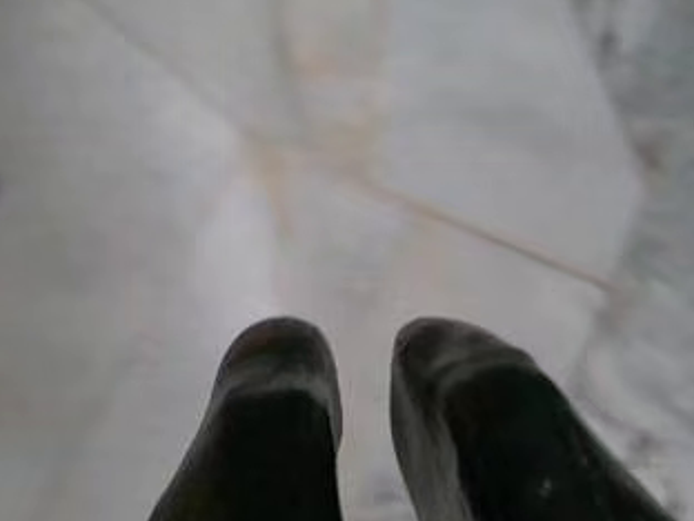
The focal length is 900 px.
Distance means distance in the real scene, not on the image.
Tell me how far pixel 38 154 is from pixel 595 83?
1.595 ft

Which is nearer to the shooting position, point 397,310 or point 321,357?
point 321,357

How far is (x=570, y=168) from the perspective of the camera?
760 millimetres

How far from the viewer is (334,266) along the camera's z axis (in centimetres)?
71.7

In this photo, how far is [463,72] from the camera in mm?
788

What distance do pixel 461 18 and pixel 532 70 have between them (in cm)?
7.8

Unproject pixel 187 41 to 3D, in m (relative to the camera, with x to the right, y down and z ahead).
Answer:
(-0.143, -0.195, 0.795)

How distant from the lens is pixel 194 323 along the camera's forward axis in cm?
70.3

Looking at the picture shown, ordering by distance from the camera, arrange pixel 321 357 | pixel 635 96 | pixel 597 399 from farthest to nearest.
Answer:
pixel 635 96, pixel 597 399, pixel 321 357

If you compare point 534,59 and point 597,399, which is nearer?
point 597,399

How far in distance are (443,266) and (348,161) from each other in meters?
0.12

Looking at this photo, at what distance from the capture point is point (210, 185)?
746mm

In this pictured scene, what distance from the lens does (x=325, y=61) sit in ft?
2.58

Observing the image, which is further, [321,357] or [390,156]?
[390,156]

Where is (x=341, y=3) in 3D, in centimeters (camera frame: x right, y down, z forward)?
(-0.6, -22.9, 80.7)

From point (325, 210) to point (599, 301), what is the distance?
22.5 cm

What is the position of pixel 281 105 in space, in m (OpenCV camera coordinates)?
(-0.057, -0.133, 0.771)

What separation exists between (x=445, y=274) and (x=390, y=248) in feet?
0.16

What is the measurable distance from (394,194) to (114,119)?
0.833ft

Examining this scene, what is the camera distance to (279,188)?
0.74 metres

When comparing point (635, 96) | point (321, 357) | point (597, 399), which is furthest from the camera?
point (635, 96)

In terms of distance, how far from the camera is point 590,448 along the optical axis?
0.07 meters

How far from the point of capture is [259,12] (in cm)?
80.4
